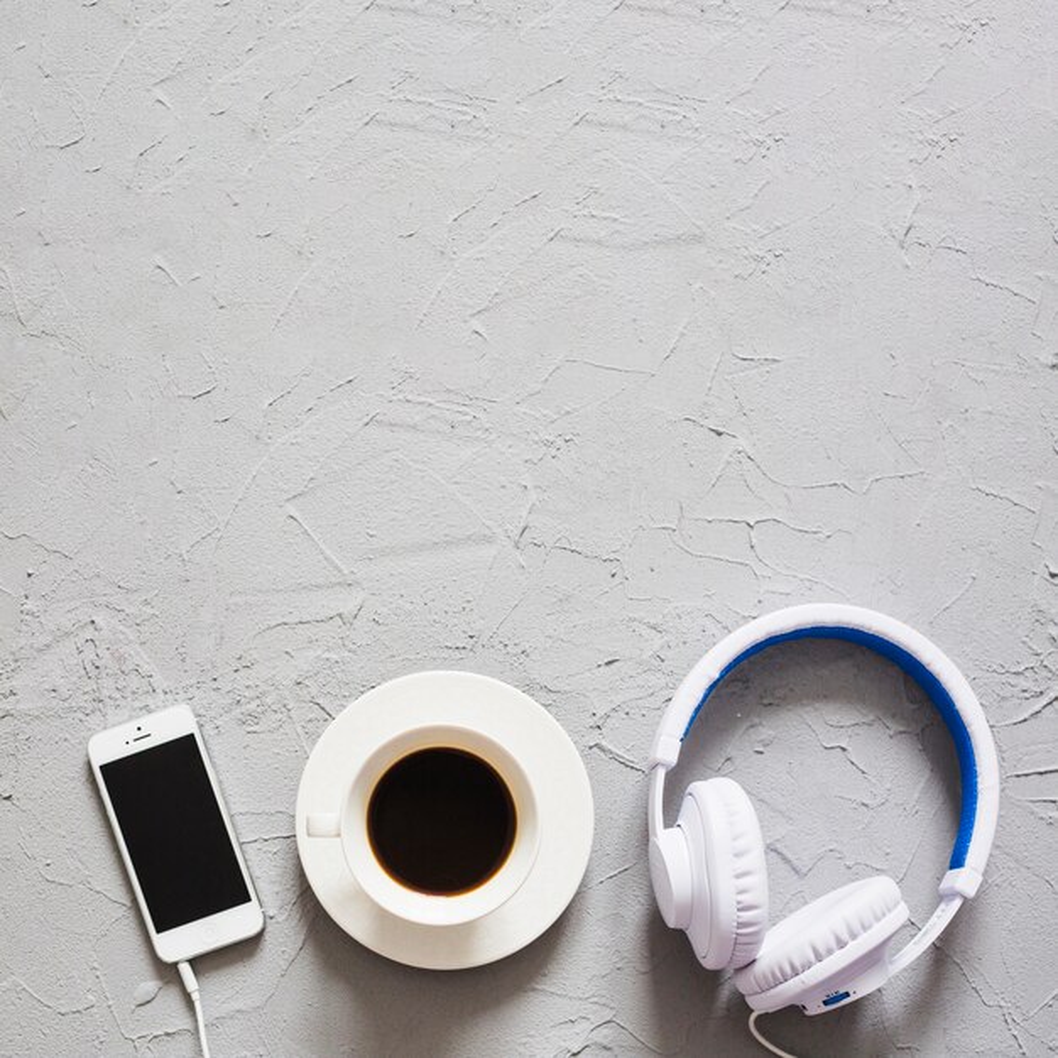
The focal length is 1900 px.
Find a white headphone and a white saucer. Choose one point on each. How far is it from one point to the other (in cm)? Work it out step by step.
White headphone: at (732, 839), depth ≈ 91.7 cm
White saucer: at (533, 758), depth ≈ 97.3 cm
Offset across the image ≈ 10.1 cm
Depth offset = 97.3 - 91.7 = 5.6 cm
Straight-line distance = √(offset across the image² + depth offset²) = √(10.1² + 5.6²) = 11.5 cm
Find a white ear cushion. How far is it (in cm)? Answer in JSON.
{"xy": [732, 871], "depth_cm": 91.4}
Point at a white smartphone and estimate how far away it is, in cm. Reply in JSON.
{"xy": [176, 835], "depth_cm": 98.3}
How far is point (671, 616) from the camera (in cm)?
100.5
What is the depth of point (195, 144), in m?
1.017
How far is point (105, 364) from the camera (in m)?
1.010
